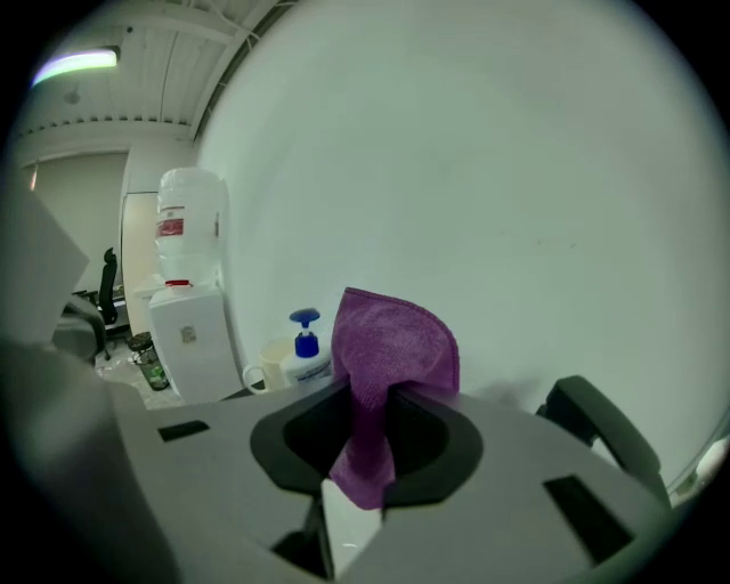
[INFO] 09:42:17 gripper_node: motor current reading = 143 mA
From the viewpoint of this shot, is the bunched purple cloth seen at (396, 341) under 18 cm away? Yes
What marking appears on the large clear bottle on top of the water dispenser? A red and white label
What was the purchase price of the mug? The photo cannot show that.
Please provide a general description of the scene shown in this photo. A gripper holds a purple cloth in front of a plain, pale wall. To the left stand a pump bottle, a mug and a water dispenser topped with a large clear bottle. An office chair and a lit ceiling lamp are visible farther back.
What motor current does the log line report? The log line reports a motor current of 143 mA.
